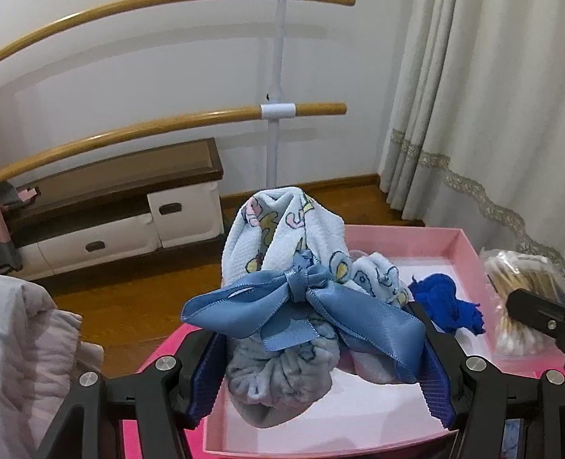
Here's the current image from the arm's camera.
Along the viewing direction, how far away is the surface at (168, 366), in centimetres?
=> approx. 7.9 cm
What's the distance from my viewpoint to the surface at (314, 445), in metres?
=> approx. 0.230 m
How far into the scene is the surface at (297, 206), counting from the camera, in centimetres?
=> approx. 12.1 cm
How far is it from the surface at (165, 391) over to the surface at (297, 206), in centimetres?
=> approx. 8.3 cm
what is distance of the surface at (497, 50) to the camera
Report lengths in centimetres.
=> approx. 77.2 cm
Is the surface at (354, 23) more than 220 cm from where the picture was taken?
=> no
